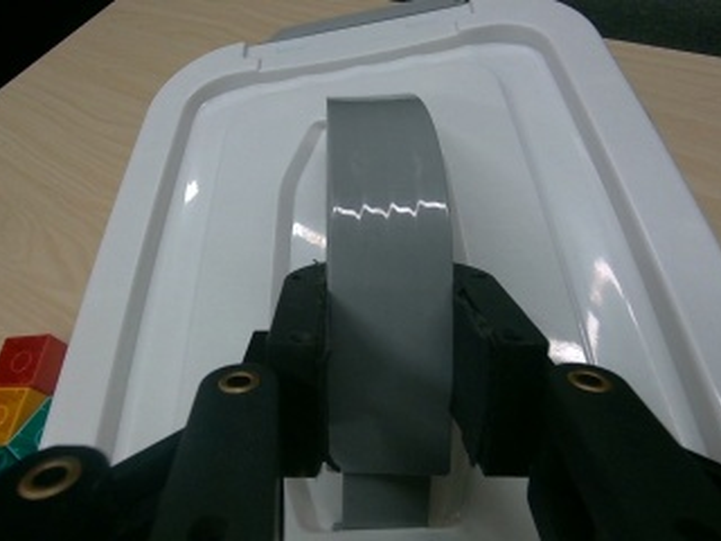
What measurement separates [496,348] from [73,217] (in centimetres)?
38.3

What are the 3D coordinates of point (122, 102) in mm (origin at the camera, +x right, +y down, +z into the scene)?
(-217, -153, 435)

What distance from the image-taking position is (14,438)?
0.816 ft

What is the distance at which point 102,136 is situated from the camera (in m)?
0.414

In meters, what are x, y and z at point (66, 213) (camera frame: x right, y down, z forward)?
(-0.229, -0.045, 0.370)

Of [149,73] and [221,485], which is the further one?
[149,73]

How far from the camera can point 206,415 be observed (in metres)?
0.062

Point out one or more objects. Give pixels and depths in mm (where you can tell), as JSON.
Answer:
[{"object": "white lid", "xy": [566, 183]}, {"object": "grey handle", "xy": [388, 226], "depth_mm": 94}]

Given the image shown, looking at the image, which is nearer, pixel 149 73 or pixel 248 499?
pixel 248 499

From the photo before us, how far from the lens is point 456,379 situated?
8.9 cm

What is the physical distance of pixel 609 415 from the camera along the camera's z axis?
0.063 metres

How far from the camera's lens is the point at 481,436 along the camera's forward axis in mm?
77

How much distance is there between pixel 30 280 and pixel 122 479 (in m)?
0.347

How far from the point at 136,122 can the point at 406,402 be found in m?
0.411

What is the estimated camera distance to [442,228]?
0.309ft

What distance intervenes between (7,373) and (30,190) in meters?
0.189

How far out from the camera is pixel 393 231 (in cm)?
9.4
